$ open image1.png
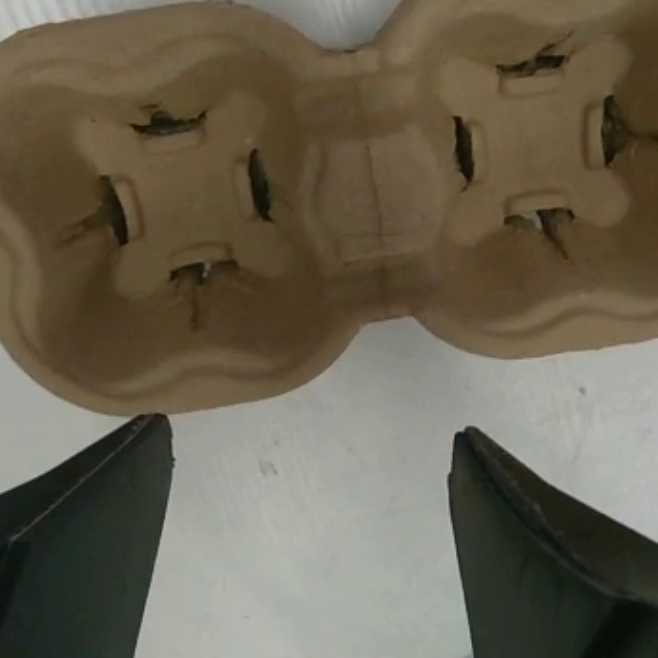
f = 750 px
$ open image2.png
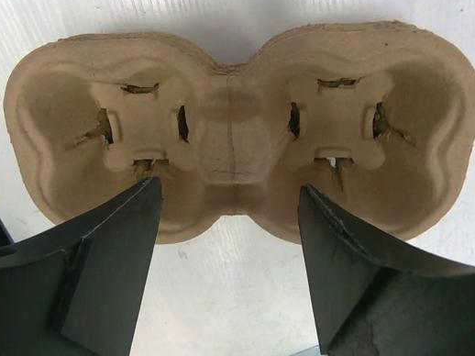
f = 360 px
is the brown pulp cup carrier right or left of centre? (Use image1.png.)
Left.
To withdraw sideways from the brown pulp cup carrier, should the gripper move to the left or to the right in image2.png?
Left.
